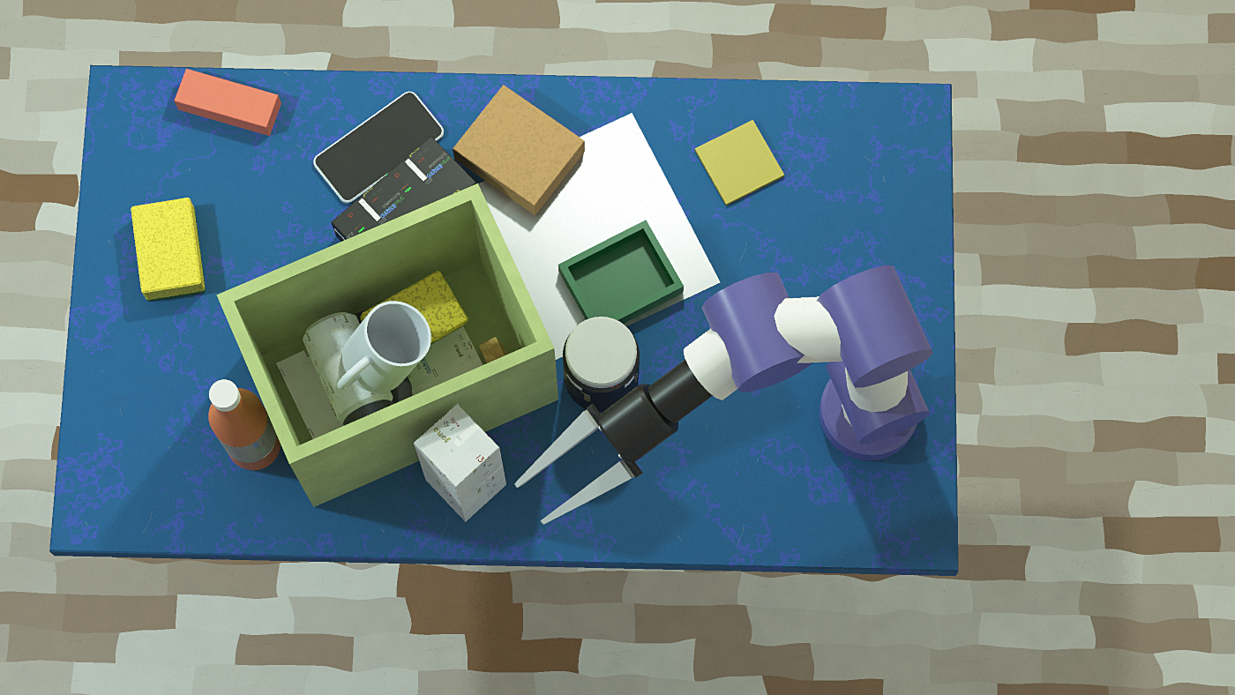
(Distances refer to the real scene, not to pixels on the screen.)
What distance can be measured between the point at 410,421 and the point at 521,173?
374 mm

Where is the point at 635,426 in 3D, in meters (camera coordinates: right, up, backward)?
(0.018, -0.079, -2.486)

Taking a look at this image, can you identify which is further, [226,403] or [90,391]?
[90,391]

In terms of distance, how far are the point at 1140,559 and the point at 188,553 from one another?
1574 mm

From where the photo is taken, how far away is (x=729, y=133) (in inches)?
114.30

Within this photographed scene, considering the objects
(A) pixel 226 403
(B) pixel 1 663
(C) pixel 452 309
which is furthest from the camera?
(B) pixel 1 663

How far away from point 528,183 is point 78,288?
530 millimetres

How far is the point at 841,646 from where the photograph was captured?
3.685 metres

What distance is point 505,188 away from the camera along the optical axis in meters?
2.862

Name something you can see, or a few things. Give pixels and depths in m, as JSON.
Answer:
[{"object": "box", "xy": [519, 149], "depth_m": 2.865}, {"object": "block", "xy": [228, 101], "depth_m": 2.887}]

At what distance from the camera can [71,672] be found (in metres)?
3.671

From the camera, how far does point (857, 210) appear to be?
2886mm

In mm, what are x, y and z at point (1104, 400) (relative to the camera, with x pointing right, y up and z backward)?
(738, -81, -3785)

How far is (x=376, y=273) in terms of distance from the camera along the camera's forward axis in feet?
9.004

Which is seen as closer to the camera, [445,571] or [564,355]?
[564,355]

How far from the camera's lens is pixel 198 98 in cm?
288.8

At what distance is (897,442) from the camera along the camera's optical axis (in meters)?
2.777

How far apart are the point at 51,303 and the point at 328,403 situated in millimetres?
1156
